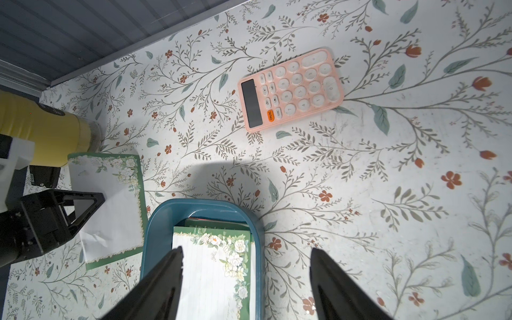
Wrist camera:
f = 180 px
How wide is the pink calculator where the fingers would close on it? Give it in mm. Use a full sentence.
Answer:
The real-world width of the pink calculator is close to 87 millimeters.
Tell me the distance between the yellow cup @ (46, 132) and the pink calculator @ (291, 88). Give it in mm. Use a full sentence.
Answer:
The vector from the yellow cup to the pink calculator has a length of 424 millimeters.
Next: overall length of the pink calculator. Give it in mm. Use a full sentence.
Answer:
The length of the pink calculator is about 143 millimeters.
From this vantage point, how far off is the pink calculator? Give it in mm. Use a full sentence.
Answer:
The camera depth at the pink calculator is 261 millimeters.
Which is closer to where the photo was taken from, the stationery paper or the yellow cup? Use a full sentence.
Answer:
Between the stationery paper and the yellow cup, the one closer to the camera is the stationery paper.
